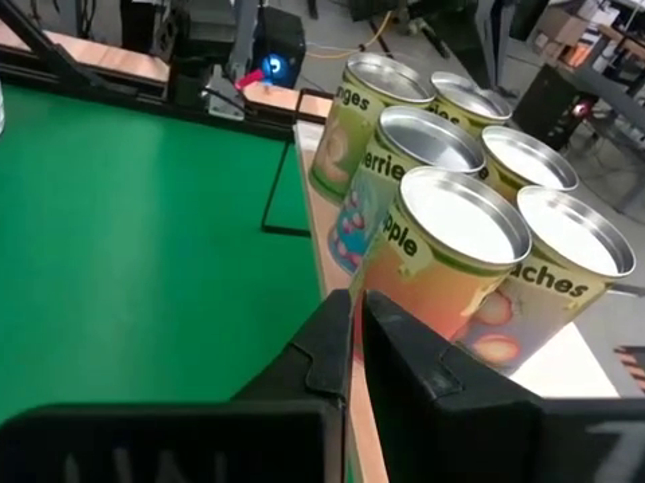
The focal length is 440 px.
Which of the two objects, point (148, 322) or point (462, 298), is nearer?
point (462, 298)

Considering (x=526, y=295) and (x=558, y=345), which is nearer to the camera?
(x=526, y=295)

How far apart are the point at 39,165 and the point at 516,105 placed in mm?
3706

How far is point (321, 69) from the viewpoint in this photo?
10.257ft

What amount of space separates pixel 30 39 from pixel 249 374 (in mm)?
515

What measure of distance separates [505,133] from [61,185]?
0.46 metres

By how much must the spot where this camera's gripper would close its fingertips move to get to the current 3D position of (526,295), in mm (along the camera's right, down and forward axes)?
(96, 11, 121)

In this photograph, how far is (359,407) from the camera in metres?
0.23

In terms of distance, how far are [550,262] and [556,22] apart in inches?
232.42

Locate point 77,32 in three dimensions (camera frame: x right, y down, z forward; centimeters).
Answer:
(-81.3, -69.4, 144.2)

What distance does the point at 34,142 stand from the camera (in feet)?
1.71

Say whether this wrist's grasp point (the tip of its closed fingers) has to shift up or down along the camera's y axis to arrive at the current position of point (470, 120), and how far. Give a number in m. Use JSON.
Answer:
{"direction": "up", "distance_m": 0.106}

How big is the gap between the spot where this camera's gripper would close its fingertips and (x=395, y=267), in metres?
0.10

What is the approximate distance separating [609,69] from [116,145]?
4.03 meters

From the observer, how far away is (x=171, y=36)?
56.5cm

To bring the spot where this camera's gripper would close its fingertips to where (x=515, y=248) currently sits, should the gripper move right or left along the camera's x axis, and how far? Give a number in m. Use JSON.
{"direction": "right", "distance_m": 0.080}

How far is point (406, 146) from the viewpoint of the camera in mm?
247

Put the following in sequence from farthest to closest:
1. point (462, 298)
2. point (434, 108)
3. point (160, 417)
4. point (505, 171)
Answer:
point (434, 108) > point (505, 171) > point (462, 298) > point (160, 417)

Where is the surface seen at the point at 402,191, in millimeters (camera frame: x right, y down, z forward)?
(38, -24, 209)

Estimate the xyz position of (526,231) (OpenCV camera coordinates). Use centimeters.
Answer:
(10.0, -0.5, 21.4)

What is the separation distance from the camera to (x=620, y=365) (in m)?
1.78

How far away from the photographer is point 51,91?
598 millimetres

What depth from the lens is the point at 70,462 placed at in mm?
36

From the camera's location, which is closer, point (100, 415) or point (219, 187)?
point (100, 415)

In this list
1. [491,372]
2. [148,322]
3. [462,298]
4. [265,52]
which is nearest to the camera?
[491,372]

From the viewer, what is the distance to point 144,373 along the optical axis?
0.36m

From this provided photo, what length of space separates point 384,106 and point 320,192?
9.6cm
